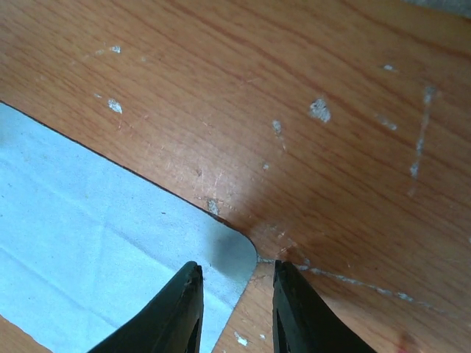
The cloth at column 110, row 243 within 26 mm of the fingers' ends? Answer: No.
